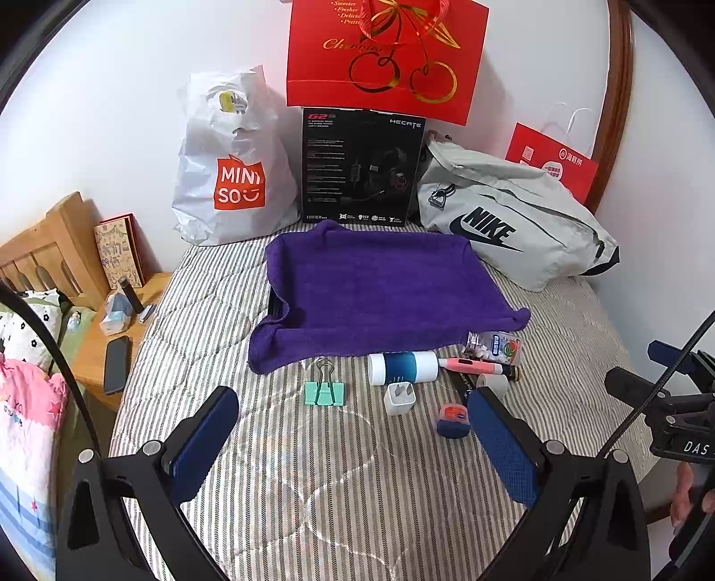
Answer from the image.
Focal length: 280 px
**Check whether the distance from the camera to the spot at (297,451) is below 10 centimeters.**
No.

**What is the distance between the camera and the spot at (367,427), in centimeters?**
The range from the camera to the spot at (367,427) is 26.7 centimeters.

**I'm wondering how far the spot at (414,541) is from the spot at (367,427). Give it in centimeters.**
The spot at (367,427) and the spot at (414,541) are 13.3 centimeters apart.

